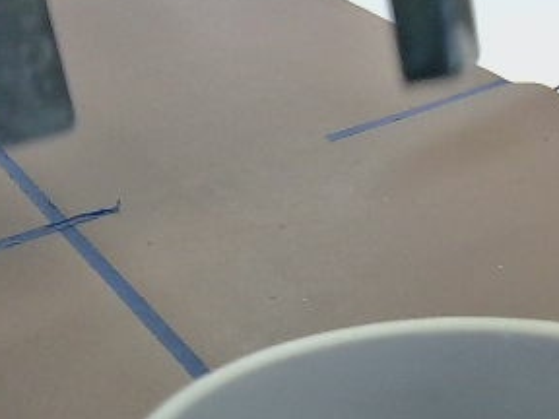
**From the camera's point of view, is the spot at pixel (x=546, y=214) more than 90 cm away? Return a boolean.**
False

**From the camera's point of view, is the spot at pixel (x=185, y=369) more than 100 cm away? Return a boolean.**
False

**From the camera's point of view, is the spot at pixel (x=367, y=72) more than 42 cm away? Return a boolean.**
True

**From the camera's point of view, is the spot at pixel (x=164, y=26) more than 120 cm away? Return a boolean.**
False

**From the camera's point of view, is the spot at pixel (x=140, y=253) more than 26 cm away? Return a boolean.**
True

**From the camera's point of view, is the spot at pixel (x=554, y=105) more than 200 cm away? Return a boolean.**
False

